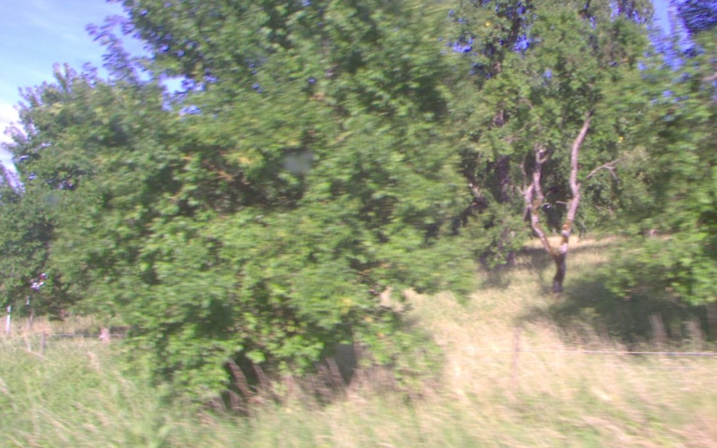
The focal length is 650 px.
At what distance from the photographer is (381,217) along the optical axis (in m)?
8.31

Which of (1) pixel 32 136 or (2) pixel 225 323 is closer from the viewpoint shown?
(2) pixel 225 323

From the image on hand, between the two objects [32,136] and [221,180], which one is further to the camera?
[32,136]

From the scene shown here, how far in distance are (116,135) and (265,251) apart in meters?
1.80

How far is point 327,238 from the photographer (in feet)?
22.0

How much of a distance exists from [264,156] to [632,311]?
11.8m

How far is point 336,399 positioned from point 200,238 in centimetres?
253

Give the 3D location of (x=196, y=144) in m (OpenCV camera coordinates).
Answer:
(-1.86, -0.87, 8.17)

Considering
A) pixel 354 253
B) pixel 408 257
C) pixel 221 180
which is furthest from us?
pixel 221 180

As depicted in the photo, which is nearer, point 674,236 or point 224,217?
point 224,217

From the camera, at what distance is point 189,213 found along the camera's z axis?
28.6ft

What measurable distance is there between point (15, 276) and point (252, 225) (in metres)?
14.2

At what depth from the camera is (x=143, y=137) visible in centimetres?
766

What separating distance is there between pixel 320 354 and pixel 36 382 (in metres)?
6.09

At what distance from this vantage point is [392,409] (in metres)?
7.35

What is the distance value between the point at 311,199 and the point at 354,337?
58.7 inches

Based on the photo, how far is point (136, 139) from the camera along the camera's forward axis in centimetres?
715

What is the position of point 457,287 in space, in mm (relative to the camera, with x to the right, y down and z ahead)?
(1027, 631, 6659)

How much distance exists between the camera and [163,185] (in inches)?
313

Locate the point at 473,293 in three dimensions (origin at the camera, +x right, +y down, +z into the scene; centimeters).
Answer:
(118, 68, 659)

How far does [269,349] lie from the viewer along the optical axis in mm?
8454

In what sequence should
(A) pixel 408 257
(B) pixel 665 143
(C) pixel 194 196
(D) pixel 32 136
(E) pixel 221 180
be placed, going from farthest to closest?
(D) pixel 32 136 → (B) pixel 665 143 → (C) pixel 194 196 → (E) pixel 221 180 → (A) pixel 408 257

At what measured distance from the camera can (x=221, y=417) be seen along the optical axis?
7934mm
